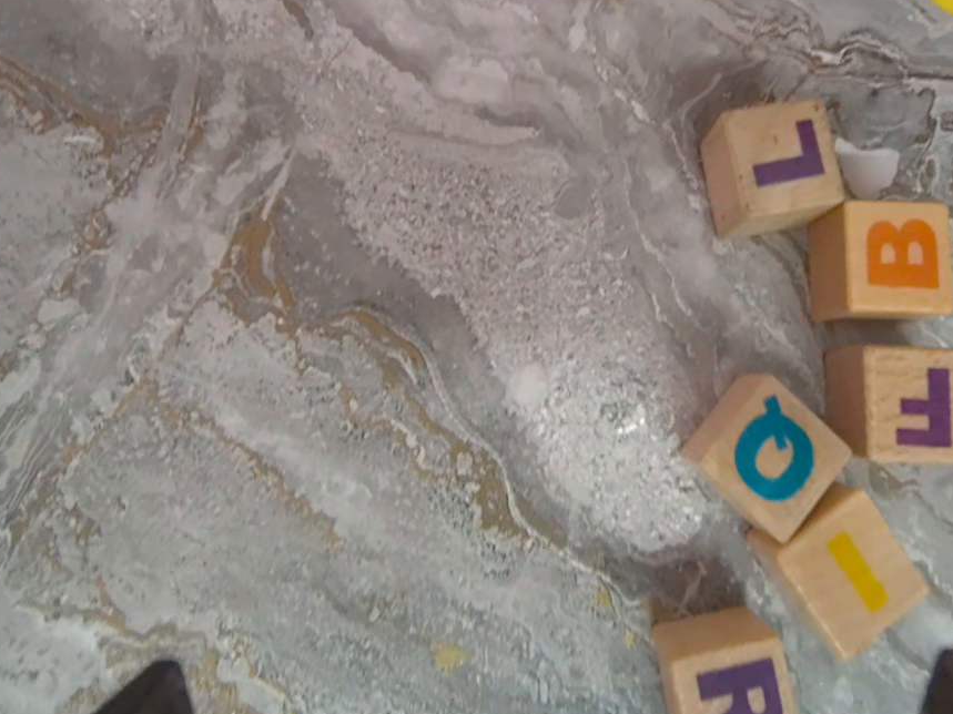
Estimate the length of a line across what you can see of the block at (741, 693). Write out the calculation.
Real span ~ 3.2 cm
Opposite edges: (668, 710), (791, 683)
Span in the image = sqrt((791 - 668)**2 + (710 - 683)**2) = 126 px
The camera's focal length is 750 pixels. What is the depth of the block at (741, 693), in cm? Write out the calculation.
Distance = focal length * real span / span in the image = 750 * 3.2 / 126 = 19.0 cm
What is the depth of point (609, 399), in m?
0.226
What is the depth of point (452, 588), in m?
0.217
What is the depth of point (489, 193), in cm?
23.6
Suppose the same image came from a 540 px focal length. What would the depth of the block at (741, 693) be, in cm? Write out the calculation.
Distance = focal length * real span / span in the image = 540 * 3.2 / 126 = 13.7 cm
